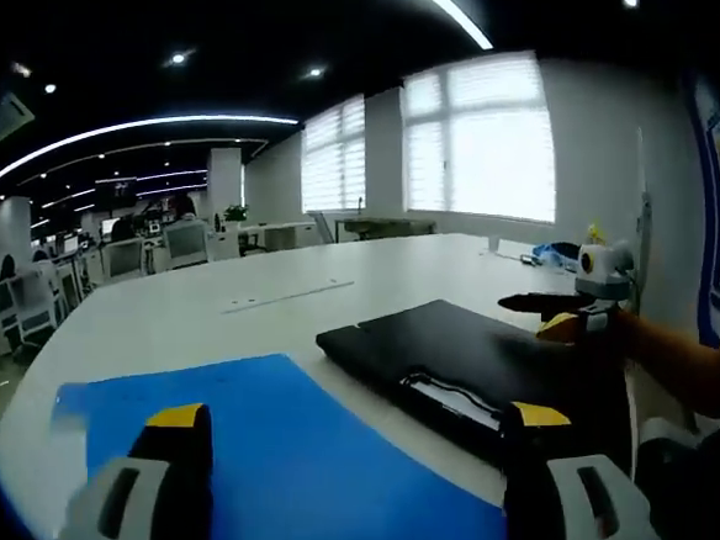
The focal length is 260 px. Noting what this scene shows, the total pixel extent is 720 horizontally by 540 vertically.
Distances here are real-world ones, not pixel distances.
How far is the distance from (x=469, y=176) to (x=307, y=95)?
292.8 centimetres

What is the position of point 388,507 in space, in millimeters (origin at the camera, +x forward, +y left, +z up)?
(95, -15, -126)

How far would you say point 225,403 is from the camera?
6.02 inches

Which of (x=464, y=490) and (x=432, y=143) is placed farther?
(x=432, y=143)

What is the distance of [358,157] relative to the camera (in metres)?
3.534

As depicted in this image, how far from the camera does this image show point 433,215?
2.743 metres

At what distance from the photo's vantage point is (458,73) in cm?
206.1

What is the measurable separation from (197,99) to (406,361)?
4.420 m

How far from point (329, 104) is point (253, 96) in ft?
4.173

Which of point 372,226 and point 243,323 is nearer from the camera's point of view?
point 243,323

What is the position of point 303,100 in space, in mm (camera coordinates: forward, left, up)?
(3619, 927, 2840)

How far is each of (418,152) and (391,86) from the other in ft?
3.452

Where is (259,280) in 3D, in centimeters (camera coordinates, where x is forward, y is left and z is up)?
(62.7, 25.4, -2.4)

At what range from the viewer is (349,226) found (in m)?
3.349

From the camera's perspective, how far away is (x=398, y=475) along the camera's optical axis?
0.398ft

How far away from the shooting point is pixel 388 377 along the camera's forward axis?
211 mm

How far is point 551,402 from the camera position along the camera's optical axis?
0.512 ft

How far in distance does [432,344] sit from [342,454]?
0.168 m

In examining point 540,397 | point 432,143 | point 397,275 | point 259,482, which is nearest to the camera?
point 259,482

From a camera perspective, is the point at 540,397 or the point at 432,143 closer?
the point at 540,397

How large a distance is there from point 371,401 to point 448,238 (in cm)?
145.1

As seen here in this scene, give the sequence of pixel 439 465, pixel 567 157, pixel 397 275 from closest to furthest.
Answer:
1. pixel 439 465
2. pixel 397 275
3. pixel 567 157

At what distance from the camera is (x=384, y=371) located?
0.218 m
